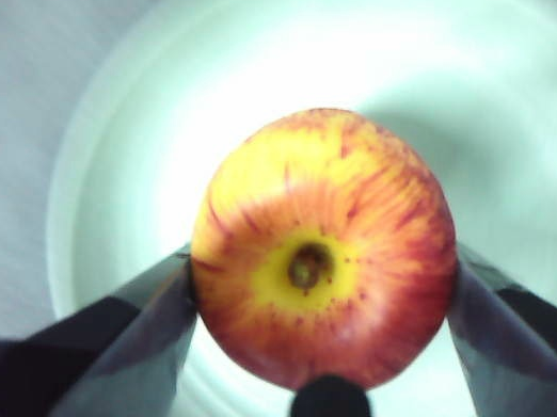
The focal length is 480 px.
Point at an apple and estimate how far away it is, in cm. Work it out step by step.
Pixel: (325, 259)
Edge pixels: (191, 250), (455, 246)
Size in the image = √((455 - 191)² + (250 - 246)²) = 264 px
Actual size ≈ 6.1 cm
Distance = focal length · actual size / size in the image = 480 · 6.1 / 264 = 11.1 cm
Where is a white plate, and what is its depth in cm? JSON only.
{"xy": [425, 35], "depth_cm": 16.9}
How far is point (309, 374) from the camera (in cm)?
10.6
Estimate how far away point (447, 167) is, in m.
0.167
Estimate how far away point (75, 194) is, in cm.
19.2
